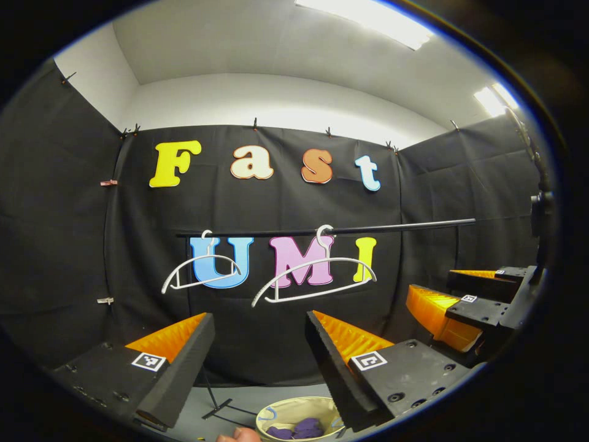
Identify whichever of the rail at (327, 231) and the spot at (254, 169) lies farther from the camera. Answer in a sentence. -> Of the rail at (327, 231) and the spot at (254, 169), the one with the larger depth is the spot at (254, 169).
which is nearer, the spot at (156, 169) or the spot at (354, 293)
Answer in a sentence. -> Comparing the spot at (156, 169) and the spot at (354, 293), the smaller distance from the camera belongs to the spot at (156, 169).
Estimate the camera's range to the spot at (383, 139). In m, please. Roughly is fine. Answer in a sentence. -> The camera is separated from the spot at (383, 139) by 1.39m.
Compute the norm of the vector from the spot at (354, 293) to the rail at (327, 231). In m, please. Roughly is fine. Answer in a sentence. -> The straight-line distance between the spot at (354, 293) and the rail at (327, 231) is 0.78m.
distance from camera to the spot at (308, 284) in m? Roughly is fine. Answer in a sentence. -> Seen from the camera, the spot at (308, 284) lies at a depth of 0.98m.
